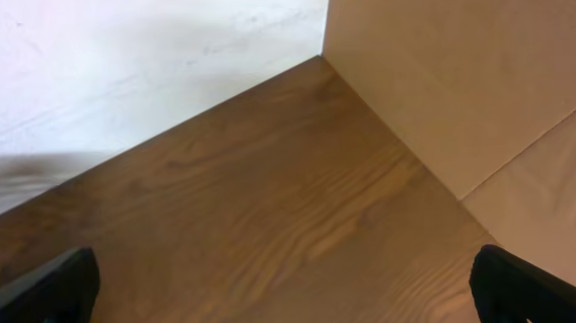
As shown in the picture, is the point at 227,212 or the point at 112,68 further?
the point at 227,212

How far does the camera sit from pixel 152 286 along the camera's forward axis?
51.2 cm

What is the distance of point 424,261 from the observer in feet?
1.733

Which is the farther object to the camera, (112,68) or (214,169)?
(214,169)

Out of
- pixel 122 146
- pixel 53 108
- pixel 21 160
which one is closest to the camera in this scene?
pixel 53 108

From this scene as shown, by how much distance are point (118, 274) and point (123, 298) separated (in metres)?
0.037

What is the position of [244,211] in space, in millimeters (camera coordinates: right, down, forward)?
(-73, 85, 566)

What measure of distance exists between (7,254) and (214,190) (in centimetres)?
34.2

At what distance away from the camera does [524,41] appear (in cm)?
35.3

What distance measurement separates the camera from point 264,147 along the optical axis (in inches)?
24.55

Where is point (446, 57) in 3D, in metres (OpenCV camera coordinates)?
(0.221, -0.145, 0.450)

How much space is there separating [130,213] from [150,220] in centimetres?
3.9

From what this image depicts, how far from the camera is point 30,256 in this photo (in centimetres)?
53.3

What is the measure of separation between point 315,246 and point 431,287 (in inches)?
7.44

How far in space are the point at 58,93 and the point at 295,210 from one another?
0.394 metres

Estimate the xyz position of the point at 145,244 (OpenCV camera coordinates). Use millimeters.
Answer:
(-233, 136, 541)

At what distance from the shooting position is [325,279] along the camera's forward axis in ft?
1.689

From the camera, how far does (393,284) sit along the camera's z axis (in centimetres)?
51.3

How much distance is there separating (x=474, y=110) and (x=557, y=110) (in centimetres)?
10.3

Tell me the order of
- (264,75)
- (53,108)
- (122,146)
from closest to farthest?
(53,108), (122,146), (264,75)

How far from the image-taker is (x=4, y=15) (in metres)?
0.352

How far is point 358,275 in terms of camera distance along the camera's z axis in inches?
20.39

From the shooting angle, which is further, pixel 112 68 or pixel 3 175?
pixel 3 175
